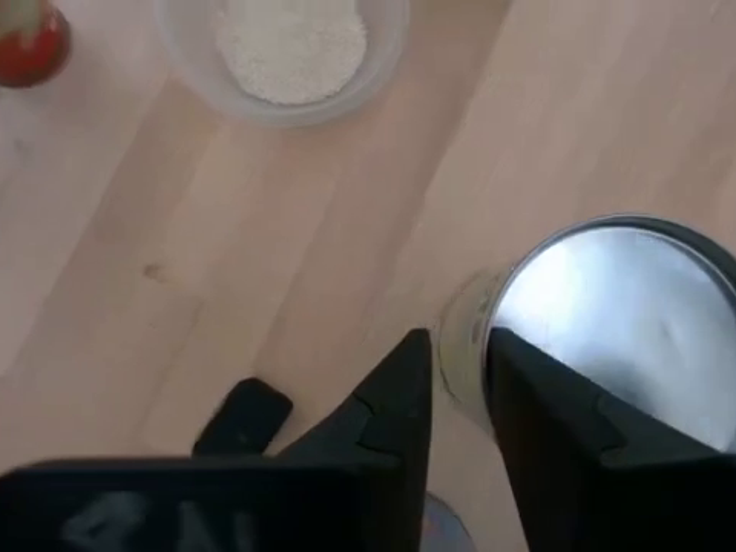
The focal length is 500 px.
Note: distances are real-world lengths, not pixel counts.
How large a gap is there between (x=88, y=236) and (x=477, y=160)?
278 millimetres

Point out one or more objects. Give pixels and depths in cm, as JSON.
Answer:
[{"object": "silver-topped can", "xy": [638, 331], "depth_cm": 11.8}]

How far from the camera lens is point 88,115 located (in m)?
0.357

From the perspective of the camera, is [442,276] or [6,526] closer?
[6,526]

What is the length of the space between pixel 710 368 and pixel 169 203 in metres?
0.331

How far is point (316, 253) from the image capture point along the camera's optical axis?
13.69 inches

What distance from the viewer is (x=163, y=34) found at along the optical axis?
0.312 m

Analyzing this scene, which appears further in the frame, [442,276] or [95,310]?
[95,310]

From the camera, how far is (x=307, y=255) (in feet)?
1.141

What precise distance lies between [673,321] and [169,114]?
345mm

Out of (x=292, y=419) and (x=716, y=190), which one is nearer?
(x=716, y=190)

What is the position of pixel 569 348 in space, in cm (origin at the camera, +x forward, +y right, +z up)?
(11.9, 5.1, -1.8)

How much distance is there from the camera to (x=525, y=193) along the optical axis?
7.91 inches

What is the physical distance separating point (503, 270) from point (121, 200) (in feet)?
0.905

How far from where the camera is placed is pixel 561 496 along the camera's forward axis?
6.7 cm

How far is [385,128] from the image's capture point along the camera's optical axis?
35.5 centimetres

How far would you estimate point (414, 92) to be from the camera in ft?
1.170

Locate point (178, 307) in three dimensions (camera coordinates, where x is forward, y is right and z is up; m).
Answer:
(0.345, -0.127, -0.021)
